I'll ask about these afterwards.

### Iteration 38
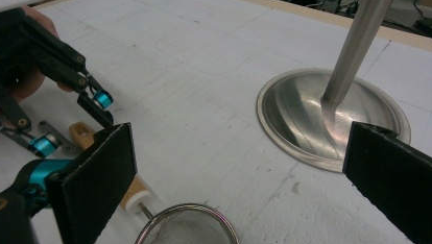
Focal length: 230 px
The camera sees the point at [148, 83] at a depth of 0.29 m.

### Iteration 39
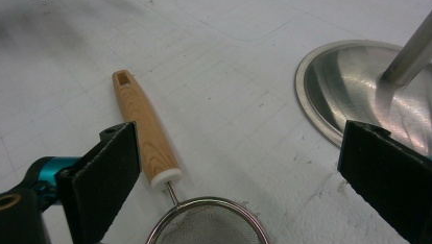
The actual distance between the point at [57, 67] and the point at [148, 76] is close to 0.10 m.
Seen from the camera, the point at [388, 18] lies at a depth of 0.26 m.

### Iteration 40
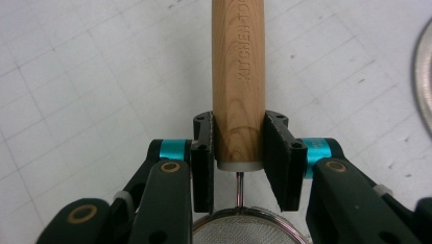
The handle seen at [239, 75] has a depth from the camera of 0.09 m.
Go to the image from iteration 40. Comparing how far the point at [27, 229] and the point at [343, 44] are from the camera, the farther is the point at [343, 44].
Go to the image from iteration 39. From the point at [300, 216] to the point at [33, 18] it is 0.38 m.
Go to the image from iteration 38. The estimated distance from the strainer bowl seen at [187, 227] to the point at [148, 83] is 0.19 m.
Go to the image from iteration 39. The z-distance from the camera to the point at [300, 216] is 0.14 m.
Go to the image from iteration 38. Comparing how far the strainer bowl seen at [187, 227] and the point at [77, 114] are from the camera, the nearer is the strainer bowl seen at [187, 227].
